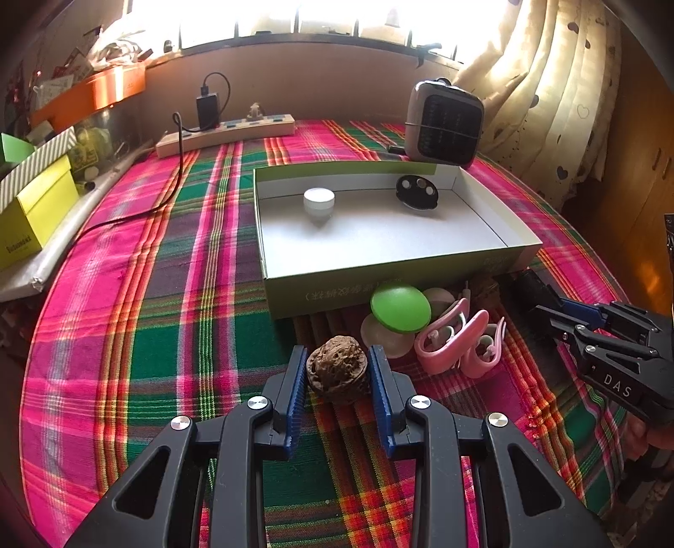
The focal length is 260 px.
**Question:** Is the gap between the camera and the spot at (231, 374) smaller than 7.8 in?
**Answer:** yes

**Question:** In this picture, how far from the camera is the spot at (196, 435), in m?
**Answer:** 0.062 m or so.

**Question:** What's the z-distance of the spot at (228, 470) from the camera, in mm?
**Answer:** It's about 48 mm away.

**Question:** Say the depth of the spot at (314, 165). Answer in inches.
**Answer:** The camera is 9.0 in from the spot at (314, 165).

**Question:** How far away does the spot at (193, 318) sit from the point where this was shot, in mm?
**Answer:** About 149 mm.

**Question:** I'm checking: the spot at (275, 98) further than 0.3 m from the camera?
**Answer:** yes

